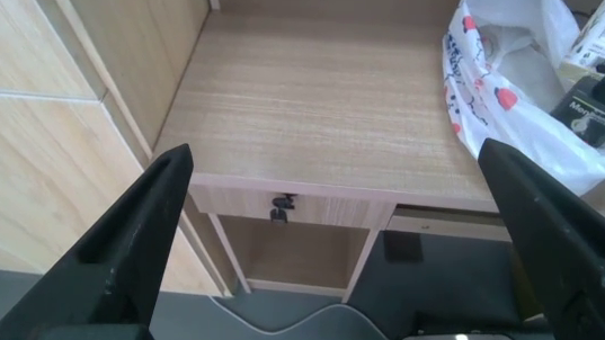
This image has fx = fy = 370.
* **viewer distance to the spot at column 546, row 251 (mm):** 94
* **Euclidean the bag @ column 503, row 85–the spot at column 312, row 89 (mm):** 238
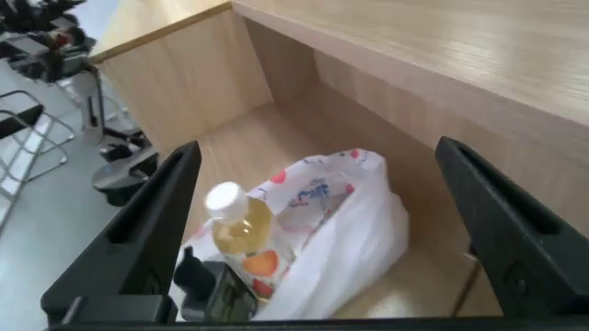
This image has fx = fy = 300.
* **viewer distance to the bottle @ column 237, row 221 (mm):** 300
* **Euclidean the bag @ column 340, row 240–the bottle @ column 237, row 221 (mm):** 116
